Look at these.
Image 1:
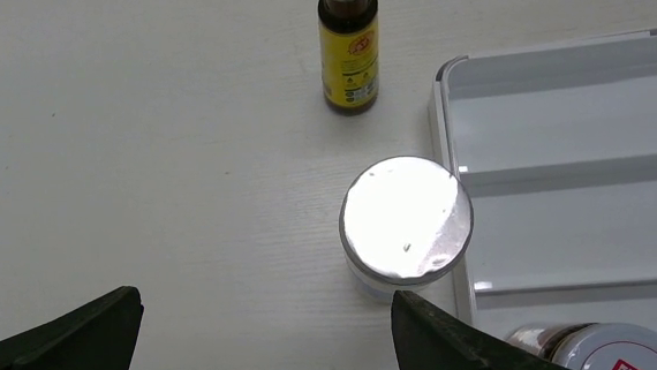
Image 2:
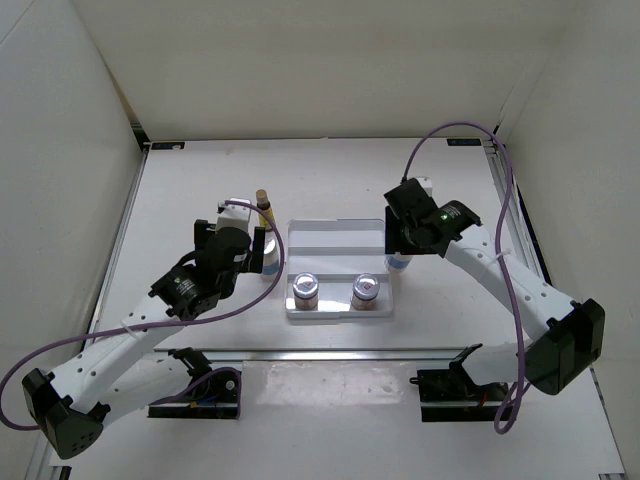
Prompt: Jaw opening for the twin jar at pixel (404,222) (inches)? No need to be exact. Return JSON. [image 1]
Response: {"result_in": 2}

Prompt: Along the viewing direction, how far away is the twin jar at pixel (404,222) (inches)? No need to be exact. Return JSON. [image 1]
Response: {"result_in": 8}

